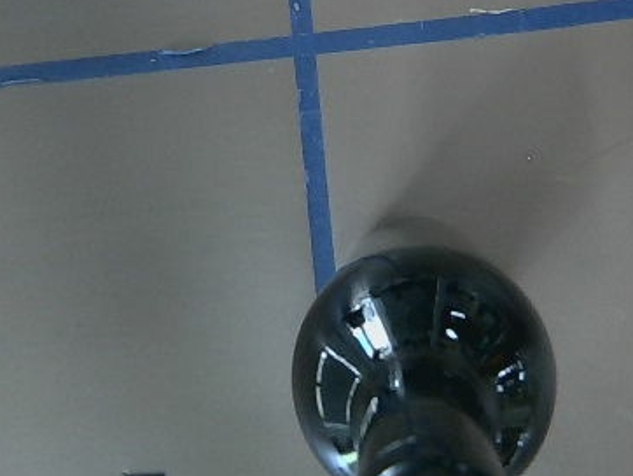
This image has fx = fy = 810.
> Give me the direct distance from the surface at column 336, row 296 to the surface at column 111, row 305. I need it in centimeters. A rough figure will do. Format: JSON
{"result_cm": 19}
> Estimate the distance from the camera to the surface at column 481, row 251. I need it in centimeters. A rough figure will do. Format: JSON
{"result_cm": 36}
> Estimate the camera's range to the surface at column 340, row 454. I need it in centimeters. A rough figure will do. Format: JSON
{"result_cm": 22}
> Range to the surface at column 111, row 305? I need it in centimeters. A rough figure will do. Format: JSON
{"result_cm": 39}
